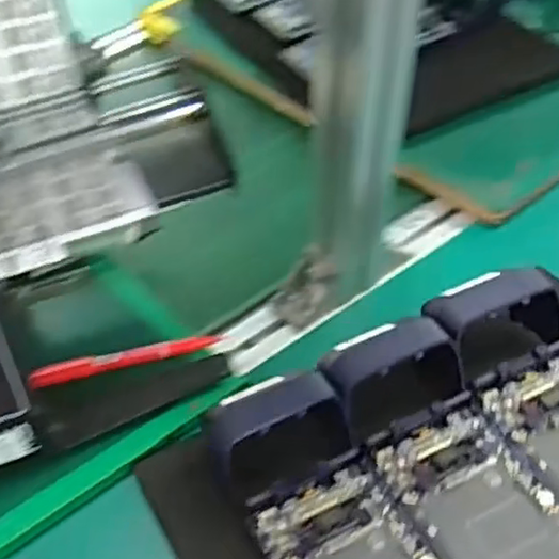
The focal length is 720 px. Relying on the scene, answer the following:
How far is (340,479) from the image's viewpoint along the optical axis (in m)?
0.428

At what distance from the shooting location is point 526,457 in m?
0.440

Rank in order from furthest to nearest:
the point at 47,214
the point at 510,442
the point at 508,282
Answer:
1. the point at 508,282
2. the point at 510,442
3. the point at 47,214

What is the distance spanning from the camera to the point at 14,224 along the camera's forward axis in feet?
1.278

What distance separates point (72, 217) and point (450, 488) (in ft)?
0.875

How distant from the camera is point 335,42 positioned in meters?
0.433

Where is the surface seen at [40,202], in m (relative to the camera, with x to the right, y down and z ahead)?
(-0.133, -0.041, 0.399)

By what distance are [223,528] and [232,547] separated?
0.013 m

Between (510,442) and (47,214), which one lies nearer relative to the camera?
(47,214)

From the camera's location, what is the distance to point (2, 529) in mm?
413

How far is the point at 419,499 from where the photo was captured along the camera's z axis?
0.418 m

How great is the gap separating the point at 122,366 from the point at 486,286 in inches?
9.78

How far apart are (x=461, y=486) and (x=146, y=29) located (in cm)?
65.0

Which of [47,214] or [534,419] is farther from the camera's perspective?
[534,419]

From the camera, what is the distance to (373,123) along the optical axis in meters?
0.461

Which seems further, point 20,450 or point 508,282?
point 508,282

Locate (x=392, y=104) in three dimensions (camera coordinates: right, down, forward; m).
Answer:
(0.063, -0.099, 0.462)

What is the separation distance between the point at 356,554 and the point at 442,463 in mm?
77

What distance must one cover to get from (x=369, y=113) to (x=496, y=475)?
22.4cm

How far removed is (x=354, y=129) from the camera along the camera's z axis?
1.512 ft

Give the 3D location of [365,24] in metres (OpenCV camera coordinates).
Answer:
(0.042, -0.129, 0.414)

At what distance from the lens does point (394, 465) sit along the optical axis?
43.1 centimetres

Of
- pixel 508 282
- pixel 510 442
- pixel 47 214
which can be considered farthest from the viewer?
pixel 508 282
